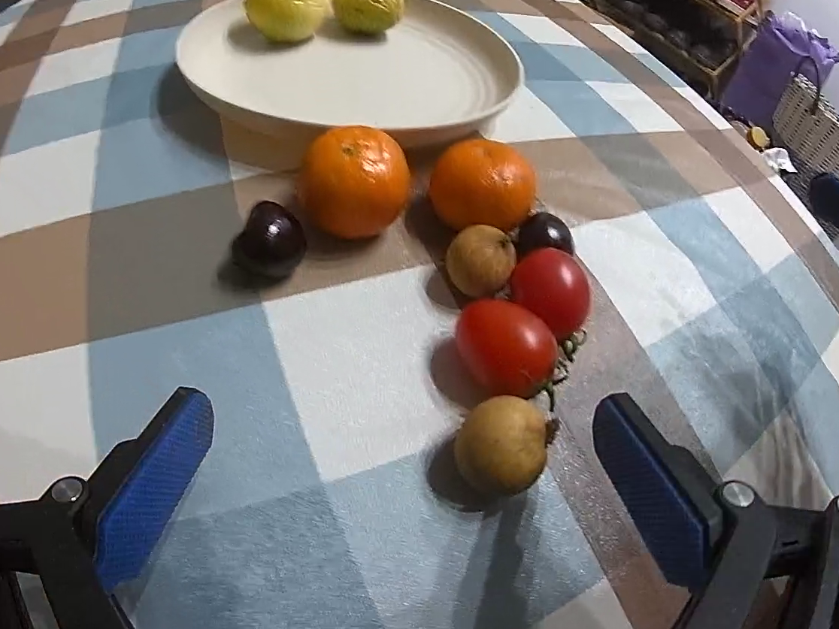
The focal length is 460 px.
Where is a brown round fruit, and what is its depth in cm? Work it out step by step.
Location: (481, 258)
Edge pixels: (463, 293), (496, 228)
Size in pixels = sqrt((496 - 463)^2 + (293 - 228)^2) = 73 px
Real size ≈ 2.5 cm
Depth = focal length * real size / size in pixels = 460 * 2.5 / 73 = 15.8 cm
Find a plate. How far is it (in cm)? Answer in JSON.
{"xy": [427, 81], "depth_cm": 26.3}
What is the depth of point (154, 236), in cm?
16.4
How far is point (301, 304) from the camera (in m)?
0.156
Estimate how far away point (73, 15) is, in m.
0.298
